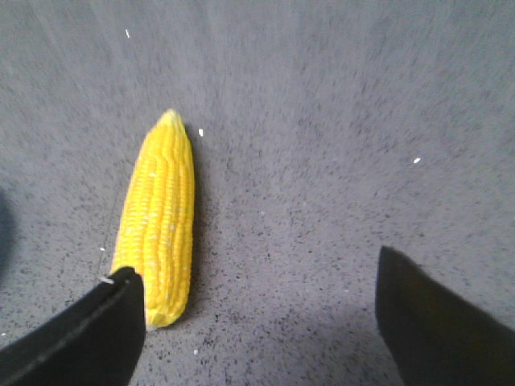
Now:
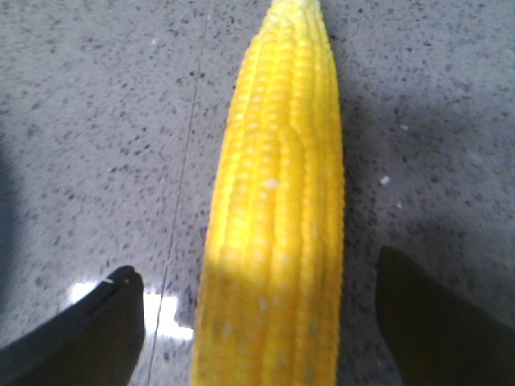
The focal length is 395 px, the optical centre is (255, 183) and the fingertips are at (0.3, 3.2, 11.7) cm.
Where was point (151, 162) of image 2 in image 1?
[97, 202]
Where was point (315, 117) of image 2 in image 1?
[174, 152]
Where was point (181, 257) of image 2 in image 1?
[111, 245]
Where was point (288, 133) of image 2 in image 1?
[160, 157]
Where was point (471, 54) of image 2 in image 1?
[261, 139]
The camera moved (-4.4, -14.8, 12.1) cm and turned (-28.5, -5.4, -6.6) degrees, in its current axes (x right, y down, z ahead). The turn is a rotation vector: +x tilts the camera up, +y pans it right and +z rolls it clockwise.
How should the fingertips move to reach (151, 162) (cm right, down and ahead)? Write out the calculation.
In image 1: (97, 202)
Lens distortion: small
Corrected for the turn = (97, 202) rotated by (28.5, 5.4, 6.6) degrees = (134, -23)
Shift in y = -23 - 162 = -185 px
Pixels from centre = -23 - 183 = -206 px
Depth = (focal length * move down - pixels from centre * move ahead) / shift = (395 * (-14.8) - (-206) * 12.1) / (-185) = (-5846 - (-2492.6)) / (-185) = -3353.4 / (-185) = 18.1 cm
Right of the camera = (x - centre x) * depth / focal length = (151 - 255) * 18.1 / 395 = -4.8 cm
Down from the camera = (y - centre y) * depth / focal length = (162 - 183) * 18.1 / 395 = -1.0 cm
Offset = (right, down, depth) - fingertips = (-4.8, -1.0, 18.1) - (0.3, 3.2, 11.7) = (-5.1, -4.2, 6.4) cm
Between the fingers? no
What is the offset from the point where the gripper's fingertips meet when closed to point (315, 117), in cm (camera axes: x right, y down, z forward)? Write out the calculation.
In image 1: (174, 152)
Lens distortion: small
Corrected for the turn = (174, 152) rotated by (28.5, 5.4, 6.6) degrees = (219, -80)
Shift in y = -80 - 117 = -197 px
Pixels from centre = -80 - 183 = -263 px
Depth = (focal length * move down - pixels from centre * move ahead) / shift = (395 * (-14.8) - (-263) * 12.1) / (-197) = (-5846 - (-3182.3)) / (-197) = -2663.7 / (-197) = 13.5 cm
Right of the camera = (x - centre x) * depth / focal length = (315 - 255) * 13.5 / 395 = 2.1 cm
Down from the camera = (y - centre y) * depth / focal length = (117 - 183) * 13.5 / 395 = -2.3 cm
Offset = (right, down, depth) - fingertips = (2.1, -2.3, 13.5) - (0.3, 3.2, 11.7) = (1.8, -5.5, 1.8) cm
Between the fingers? no
